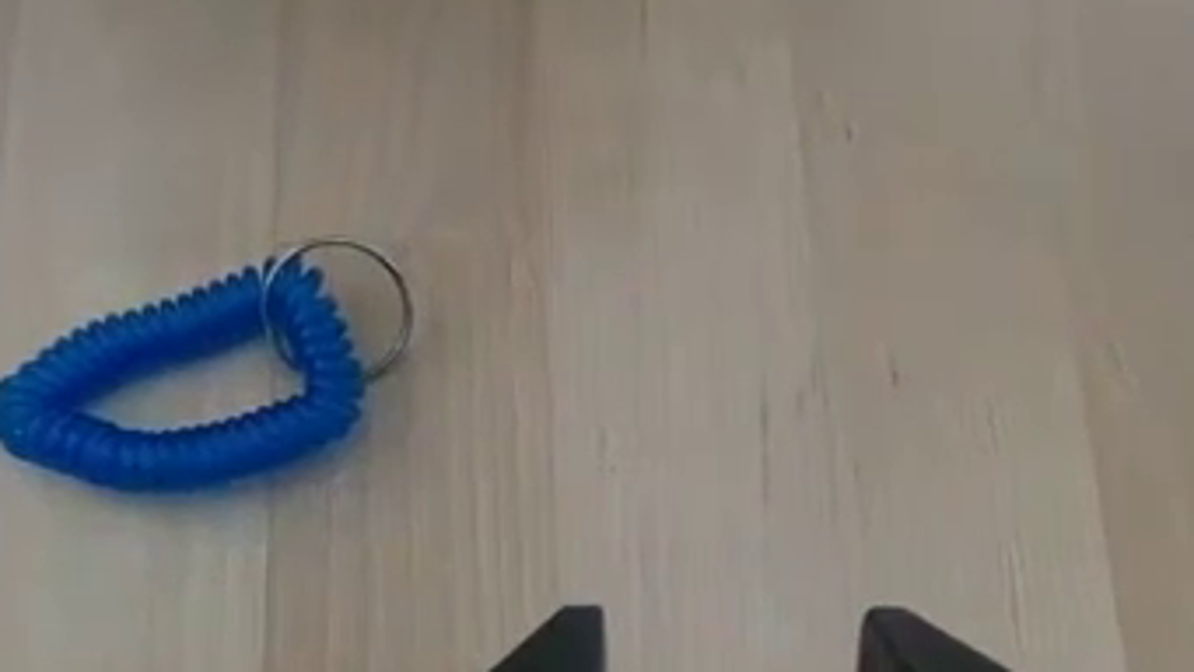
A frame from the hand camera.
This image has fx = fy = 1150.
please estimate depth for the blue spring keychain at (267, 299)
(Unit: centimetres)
Approximately 18.5cm
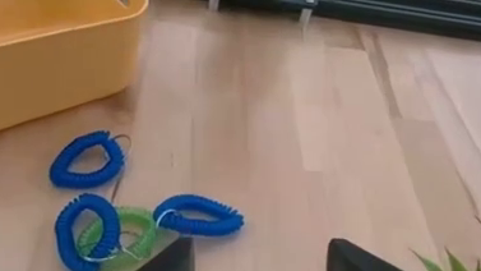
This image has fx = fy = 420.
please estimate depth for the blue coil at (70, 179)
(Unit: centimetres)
Approximately 29.0cm
